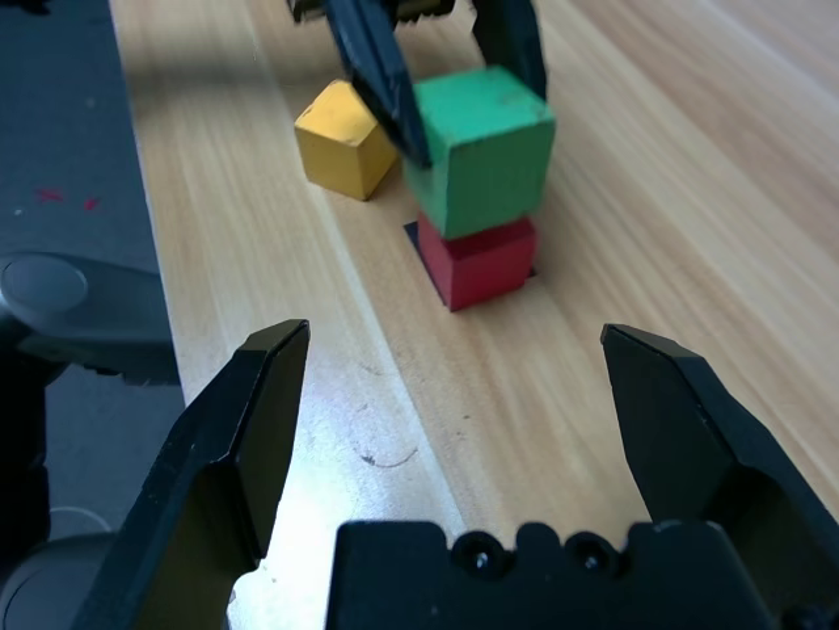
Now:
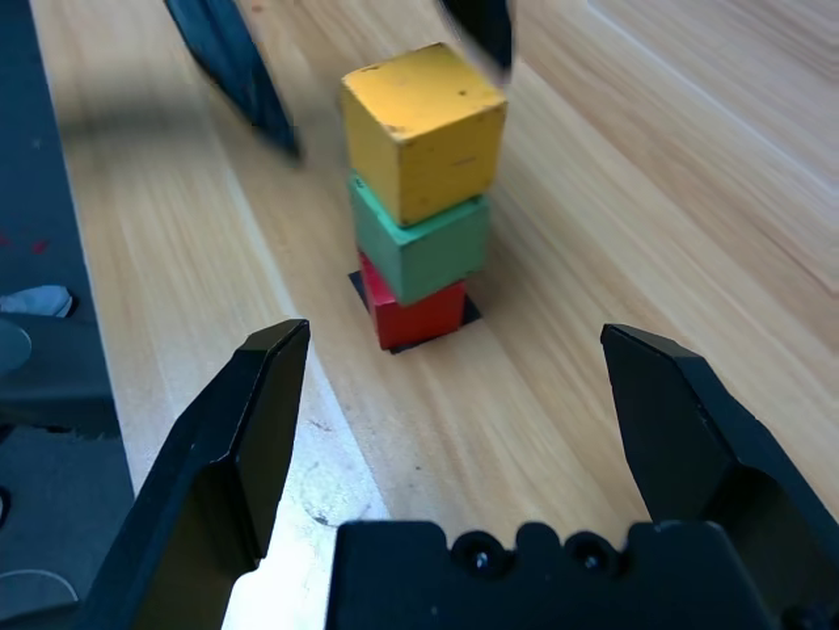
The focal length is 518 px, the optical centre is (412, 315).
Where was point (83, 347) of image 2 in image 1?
[135, 291]
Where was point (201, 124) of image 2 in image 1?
[261, 72]
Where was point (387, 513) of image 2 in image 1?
[432, 459]
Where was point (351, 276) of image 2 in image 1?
[407, 227]
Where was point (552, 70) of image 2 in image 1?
[621, 31]
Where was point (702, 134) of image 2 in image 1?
[779, 102]
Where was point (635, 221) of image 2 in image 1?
[701, 188]
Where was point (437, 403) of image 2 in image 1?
[487, 355]
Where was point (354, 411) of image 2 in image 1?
[405, 357]
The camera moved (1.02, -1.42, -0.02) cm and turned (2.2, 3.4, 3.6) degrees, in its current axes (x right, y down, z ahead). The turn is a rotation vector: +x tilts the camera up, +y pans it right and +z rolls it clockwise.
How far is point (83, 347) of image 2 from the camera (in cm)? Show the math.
Match in image 1: (135, 291)
Lens distortion: small
Without the rotation = (135, 291) rotated by (-2.2, -3.4, -3.6) degrees = (94, 329)
Disparity in y = 329 − 347 = -18 px
Pixels from centre = 329 − 315 = 14 px
Depth = (focal length × move down − pixels from centre × move ahead) ÷ disparity = (518 × (-1.42) − 14 × (-0.02)) ÷ (-18) = (-735.56 − (-0.28)) ÷ (-18) = -735.28 ÷ (-18) = 40.8 cm
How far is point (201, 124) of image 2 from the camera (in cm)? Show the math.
Match in image 1: (261, 72)
Lens distortion: small
Without the rotation = (261, 72) rotated by (-2.2, -3.4, -3.6) degrees = (215, 102)
Disparity in y = 102 − 124 = -22 px
Pixels from centre = 102 − 315 = -213 px
Depth = (focal length × move down − pixels from centre × move ahead) ÷ disparity = (518 × (-1.42) − (-213) × (-0.02)) ÷ (-22) = (-735.56 − 4.26) ÷ (-22) = -739.82 ÷ (-22) = 33.6 cm
